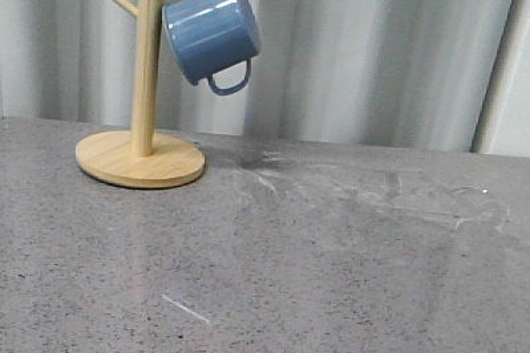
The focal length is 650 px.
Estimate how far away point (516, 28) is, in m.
0.698
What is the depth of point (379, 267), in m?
0.484
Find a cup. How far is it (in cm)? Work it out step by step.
Location: (211, 27)
Edges: (176, 58), (257, 27)
Apparent size = √((257 − 176)² + (58 − 27)²) = 87 px
Real size ≈ 7.5 cm
Depth = focal length × real size / apparent size = 650 × 7.5 / 87 = 56.0 cm
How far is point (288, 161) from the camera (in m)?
0.684
